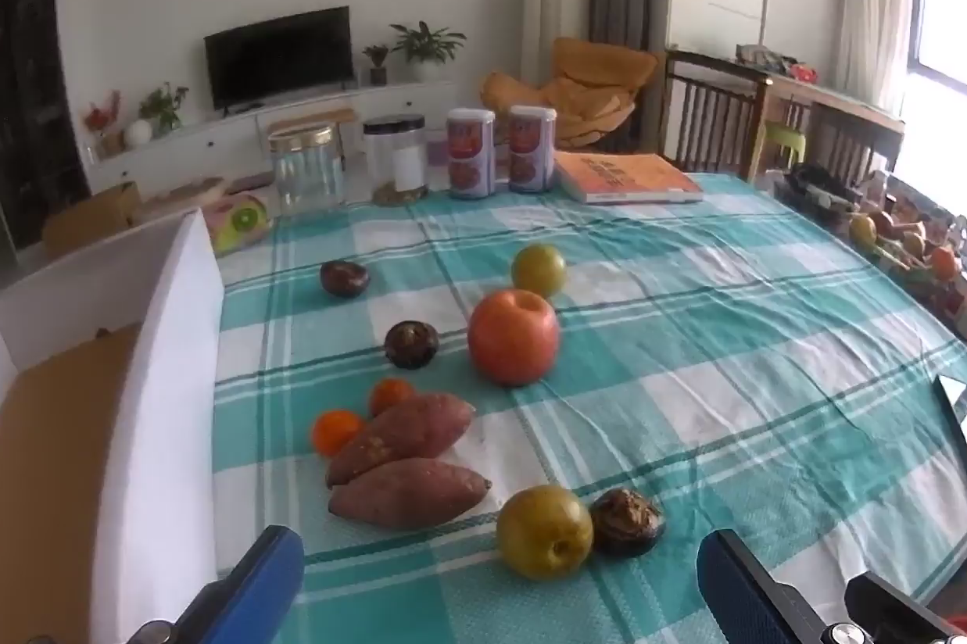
Would the large red apple at (513, 330) need a longer hook than the orange book at (592, 177) to pull it in to the camera? no
Suppose a person claims the orange book at (592, 177) is closer to the lens than the large red apple at (513, 330). Is that person wrong or right? wrong
If the photo were flipped upside down, which of the large red apple at (513, 330) or the orange book at (592, 177) would end up nearer the bottom edge? the orange book
